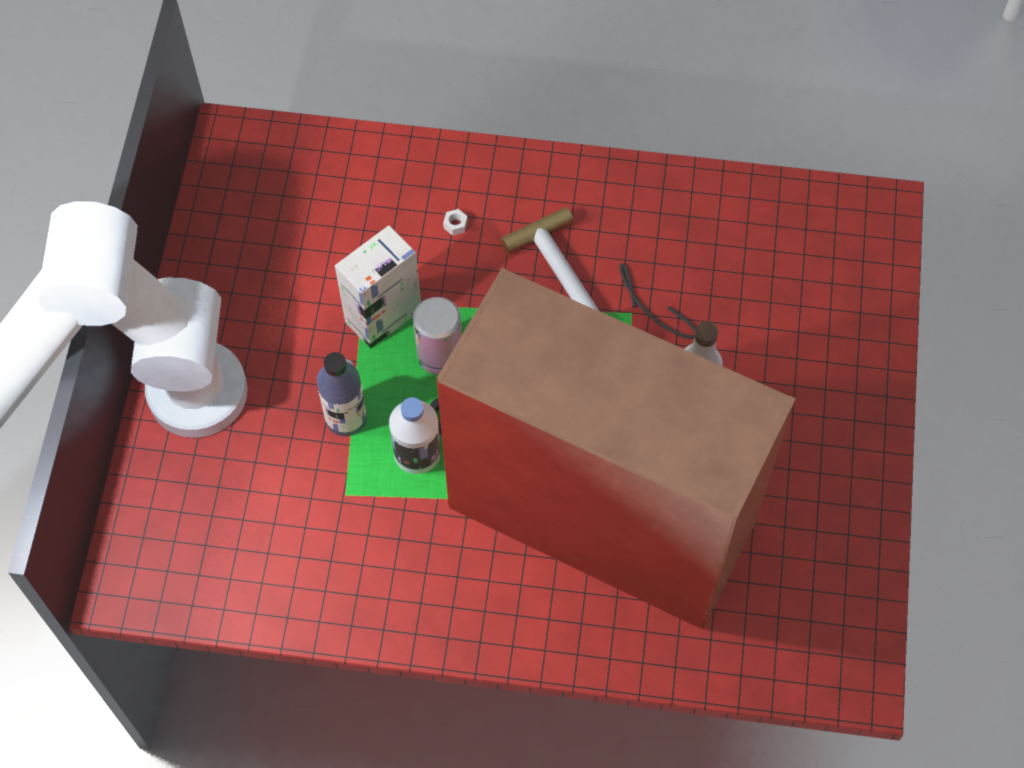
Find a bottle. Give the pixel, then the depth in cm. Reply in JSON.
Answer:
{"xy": [415, 436], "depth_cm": 241.5}

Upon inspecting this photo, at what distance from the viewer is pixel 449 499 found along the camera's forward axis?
8.074 feet

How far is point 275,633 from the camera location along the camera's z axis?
241.2cm

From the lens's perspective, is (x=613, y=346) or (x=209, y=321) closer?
(x=613, y=346)

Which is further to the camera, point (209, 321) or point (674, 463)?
point (209, 321)

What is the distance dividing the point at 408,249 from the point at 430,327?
112mm

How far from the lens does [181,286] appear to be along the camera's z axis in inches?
93.65

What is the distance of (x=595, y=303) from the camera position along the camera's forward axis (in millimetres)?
2633

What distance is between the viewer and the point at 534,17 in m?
3.617

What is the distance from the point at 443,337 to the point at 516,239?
0.253 metres

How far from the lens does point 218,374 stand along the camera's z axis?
2.501 m

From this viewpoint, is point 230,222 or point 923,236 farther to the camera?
point 923,236

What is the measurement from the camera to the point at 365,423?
2547 millimetres

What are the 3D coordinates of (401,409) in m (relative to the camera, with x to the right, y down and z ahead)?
(-0.148, 0.034, 2.394)

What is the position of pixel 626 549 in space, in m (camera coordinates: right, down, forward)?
(0.147, 0.213, 2.297)

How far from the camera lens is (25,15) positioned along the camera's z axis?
11.887 feet

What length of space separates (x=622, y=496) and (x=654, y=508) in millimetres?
43

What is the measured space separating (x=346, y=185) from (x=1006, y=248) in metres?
1.355
